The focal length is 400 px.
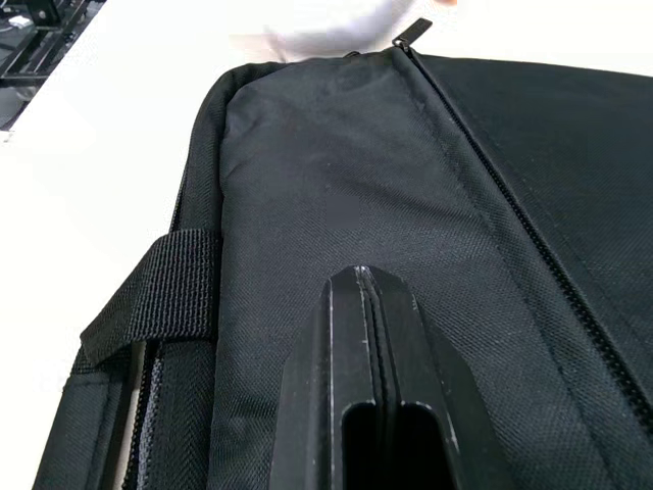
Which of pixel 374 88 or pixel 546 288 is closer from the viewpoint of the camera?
pixel 546 288

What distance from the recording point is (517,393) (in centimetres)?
8.0

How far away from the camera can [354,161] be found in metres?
0.14

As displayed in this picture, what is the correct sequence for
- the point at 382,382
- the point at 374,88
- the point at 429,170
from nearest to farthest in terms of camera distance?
the point at 382,382
the point at 429,170
the point at 374,88

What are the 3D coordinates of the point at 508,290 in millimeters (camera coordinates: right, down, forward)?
(43, 11, 93)

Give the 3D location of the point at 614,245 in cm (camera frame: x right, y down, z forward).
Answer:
(7.5, 0.0, 10.2)

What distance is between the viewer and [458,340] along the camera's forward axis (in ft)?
0.30

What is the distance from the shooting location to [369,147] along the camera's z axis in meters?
0.14

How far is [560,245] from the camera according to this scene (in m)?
0.10

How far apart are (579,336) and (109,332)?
0.354 feet

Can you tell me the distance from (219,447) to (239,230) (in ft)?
0.19

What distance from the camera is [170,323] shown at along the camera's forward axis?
95mm

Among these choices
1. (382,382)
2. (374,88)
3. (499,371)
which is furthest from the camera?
(374,88)

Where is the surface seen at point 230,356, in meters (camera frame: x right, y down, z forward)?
(-0.023, 0.027, 0.096)

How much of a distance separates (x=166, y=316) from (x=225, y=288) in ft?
0.06

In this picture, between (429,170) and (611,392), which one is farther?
(429,170)

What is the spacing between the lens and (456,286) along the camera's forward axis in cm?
9.7

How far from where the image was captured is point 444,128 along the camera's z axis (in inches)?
5.24

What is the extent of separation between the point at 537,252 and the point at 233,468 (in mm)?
83

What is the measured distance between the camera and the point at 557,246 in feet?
0.32

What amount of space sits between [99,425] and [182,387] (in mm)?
24

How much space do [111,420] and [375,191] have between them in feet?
0.30

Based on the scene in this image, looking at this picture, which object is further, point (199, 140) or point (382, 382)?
point (199, 140)
